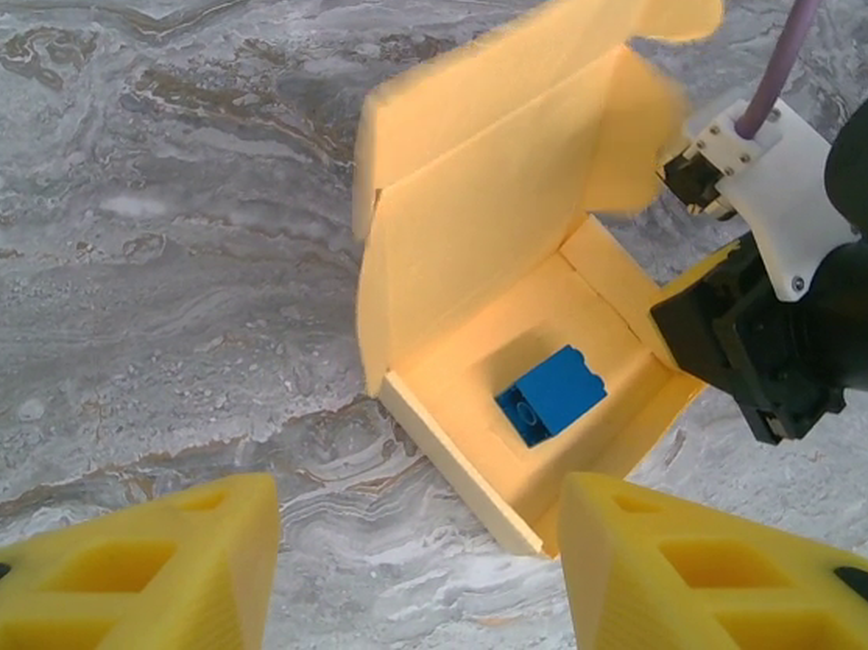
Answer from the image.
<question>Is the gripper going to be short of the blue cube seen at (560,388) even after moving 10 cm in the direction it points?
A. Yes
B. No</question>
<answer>A.</answer>
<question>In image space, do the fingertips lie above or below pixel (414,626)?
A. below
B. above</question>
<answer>B.</answer>
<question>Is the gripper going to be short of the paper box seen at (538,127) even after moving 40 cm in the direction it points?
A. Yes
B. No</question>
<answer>B.</answer>
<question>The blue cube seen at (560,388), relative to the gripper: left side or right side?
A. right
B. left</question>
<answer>A.</answer>
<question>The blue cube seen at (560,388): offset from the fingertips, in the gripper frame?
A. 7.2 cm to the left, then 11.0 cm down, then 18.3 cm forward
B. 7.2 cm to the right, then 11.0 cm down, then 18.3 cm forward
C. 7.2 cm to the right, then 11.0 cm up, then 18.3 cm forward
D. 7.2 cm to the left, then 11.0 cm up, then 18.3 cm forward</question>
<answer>B.</answer>
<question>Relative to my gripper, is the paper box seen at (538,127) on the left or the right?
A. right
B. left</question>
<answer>A.</answer>
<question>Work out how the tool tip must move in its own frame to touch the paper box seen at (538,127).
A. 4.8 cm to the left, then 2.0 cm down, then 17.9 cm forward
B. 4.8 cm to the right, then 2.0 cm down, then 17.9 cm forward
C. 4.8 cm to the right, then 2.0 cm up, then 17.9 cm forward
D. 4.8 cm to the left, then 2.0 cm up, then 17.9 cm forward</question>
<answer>C.</answer>
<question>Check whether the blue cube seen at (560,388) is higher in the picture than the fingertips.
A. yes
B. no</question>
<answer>A.</answer>
